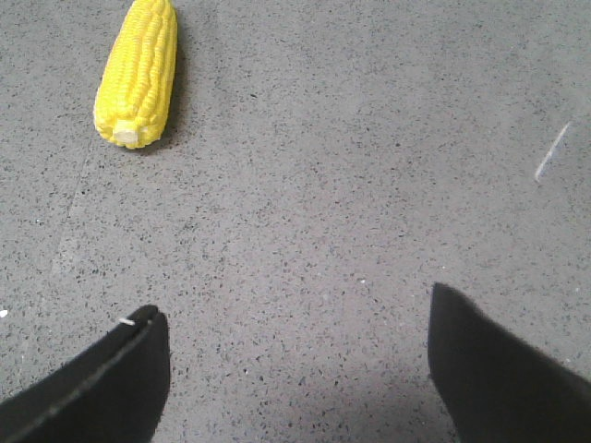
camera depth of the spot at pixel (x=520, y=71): 15.6 inches
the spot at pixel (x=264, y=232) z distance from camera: 12.1 inches
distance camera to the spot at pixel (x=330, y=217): 12.3 inches
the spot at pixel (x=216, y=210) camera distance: 12.5 inches
